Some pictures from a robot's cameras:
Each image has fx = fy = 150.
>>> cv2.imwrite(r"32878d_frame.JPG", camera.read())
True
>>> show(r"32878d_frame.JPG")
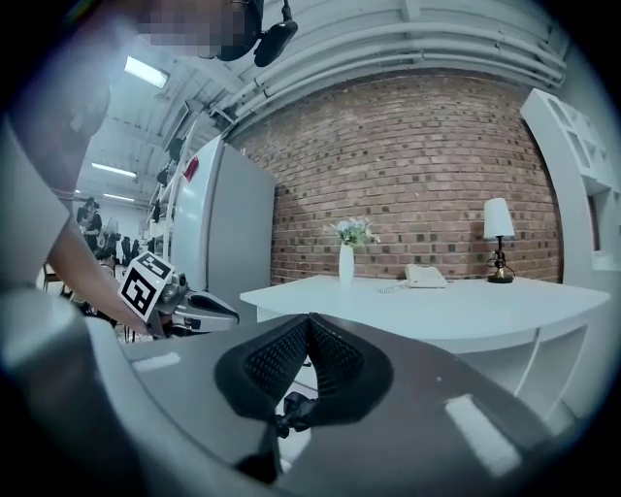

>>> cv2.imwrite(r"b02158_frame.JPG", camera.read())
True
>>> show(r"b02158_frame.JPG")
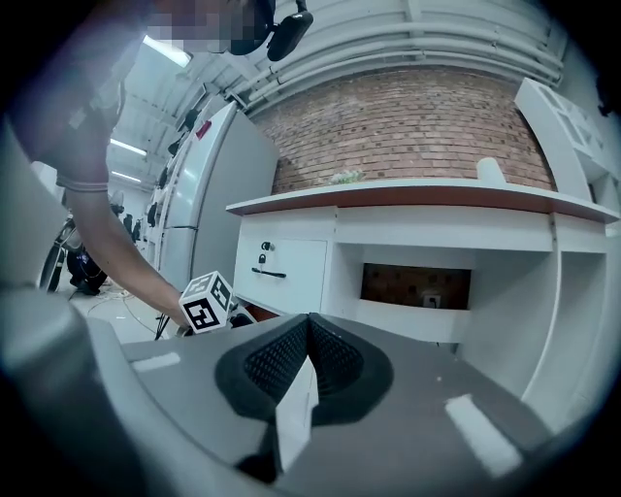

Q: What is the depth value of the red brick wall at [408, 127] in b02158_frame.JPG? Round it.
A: around 72 cm
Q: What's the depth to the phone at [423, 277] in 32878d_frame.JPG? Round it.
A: around 53 cm
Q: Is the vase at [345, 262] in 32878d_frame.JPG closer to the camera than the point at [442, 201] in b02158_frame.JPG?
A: no
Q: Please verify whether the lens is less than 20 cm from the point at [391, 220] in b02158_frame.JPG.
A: no
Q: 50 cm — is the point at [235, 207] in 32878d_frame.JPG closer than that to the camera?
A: no
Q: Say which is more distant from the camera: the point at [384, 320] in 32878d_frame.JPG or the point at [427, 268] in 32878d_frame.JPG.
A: the point at [427, 268] in 32878d_frame.JPG
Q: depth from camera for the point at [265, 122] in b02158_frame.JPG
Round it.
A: around 144 cm
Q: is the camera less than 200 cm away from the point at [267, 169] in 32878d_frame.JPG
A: yes
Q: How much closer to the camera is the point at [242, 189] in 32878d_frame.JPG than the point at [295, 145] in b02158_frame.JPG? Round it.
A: 32 cm
